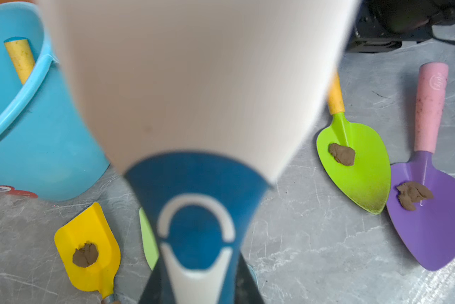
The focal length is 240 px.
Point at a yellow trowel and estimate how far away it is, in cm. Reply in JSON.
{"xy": [90, 237], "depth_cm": 30.6}
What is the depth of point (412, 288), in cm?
22.5
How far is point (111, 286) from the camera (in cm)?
27.8
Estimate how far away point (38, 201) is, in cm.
36.3
